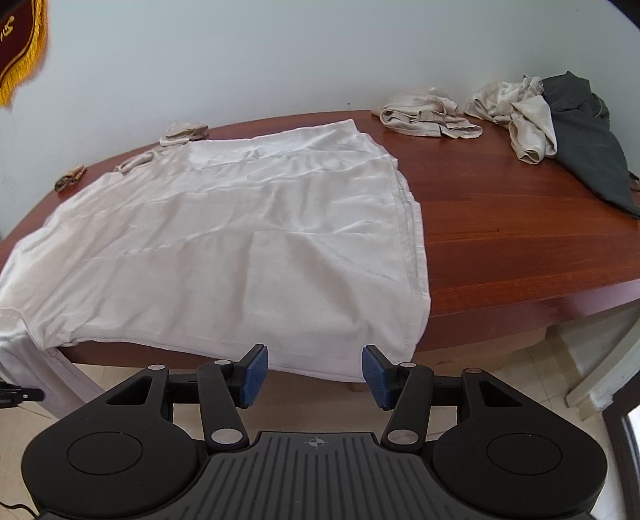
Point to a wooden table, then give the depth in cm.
520,248, 27.0 cm
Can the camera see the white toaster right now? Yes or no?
No.
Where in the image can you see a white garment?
224,248
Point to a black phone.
I can't answer that: there isn't a black phone in the photo.
